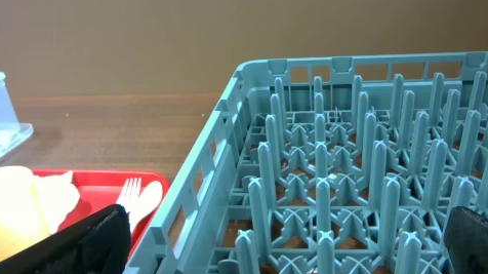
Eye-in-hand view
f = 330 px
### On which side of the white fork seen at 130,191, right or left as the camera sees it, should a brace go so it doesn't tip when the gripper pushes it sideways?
Left

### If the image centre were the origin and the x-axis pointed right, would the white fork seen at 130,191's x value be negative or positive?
Negative

